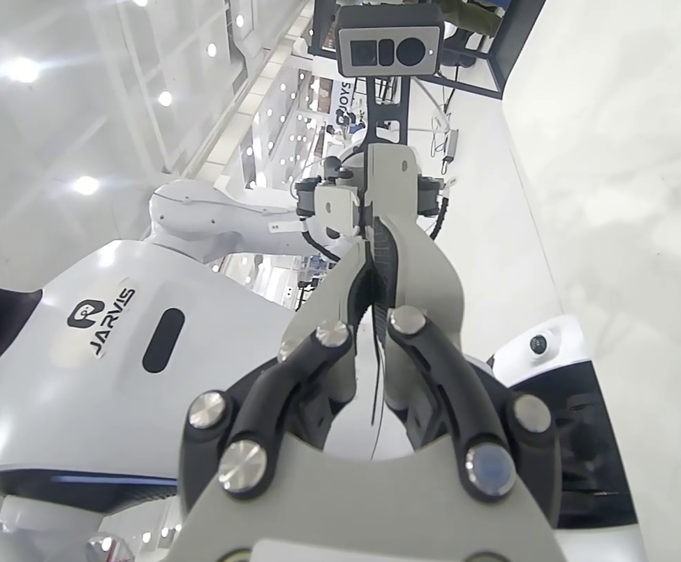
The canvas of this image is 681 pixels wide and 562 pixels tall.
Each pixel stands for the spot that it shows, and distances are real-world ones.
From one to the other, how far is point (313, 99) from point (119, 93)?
10.957 ft

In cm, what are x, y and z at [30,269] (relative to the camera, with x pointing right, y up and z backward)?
(-320.8, 10.6, -350.7)

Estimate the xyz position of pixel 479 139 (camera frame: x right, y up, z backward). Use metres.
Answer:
(0.991, 0.981, -2.161)

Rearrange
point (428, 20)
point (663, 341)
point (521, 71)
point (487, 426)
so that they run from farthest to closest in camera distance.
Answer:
point (521, 71)
point (663, 341)
point (428, 20)
point (487, 426)

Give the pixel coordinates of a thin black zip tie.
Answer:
[376, 375]

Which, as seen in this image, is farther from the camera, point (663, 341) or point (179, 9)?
point (179, 9)

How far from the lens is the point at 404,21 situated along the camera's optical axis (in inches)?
7.11

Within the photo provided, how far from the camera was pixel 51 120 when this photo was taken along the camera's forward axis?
10.409 feet

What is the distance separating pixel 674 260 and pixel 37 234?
15.404 ft

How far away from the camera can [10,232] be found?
319.6cm

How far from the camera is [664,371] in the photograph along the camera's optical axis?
8.50 inches

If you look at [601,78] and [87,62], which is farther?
[87,62]

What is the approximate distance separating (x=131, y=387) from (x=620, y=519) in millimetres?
831

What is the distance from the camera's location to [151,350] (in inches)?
13.59

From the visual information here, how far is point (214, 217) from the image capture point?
51.3 cm

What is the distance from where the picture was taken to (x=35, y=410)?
31.3 cm

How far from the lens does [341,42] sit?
0.191 m

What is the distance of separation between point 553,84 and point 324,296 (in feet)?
1.514
